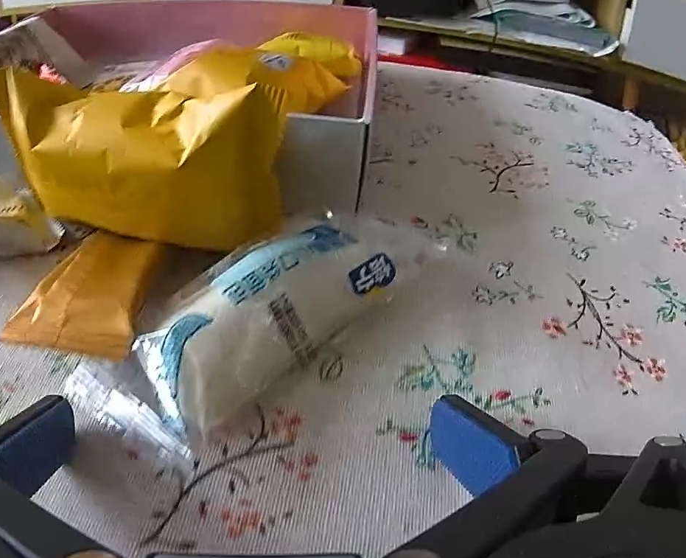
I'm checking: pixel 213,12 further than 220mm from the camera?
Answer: yes
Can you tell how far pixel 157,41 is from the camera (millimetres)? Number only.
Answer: 359
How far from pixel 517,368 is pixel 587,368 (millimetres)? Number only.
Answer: 28
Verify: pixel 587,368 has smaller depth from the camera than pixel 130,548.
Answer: no
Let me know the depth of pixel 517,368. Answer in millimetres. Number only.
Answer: 175
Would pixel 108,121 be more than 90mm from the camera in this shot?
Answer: yes
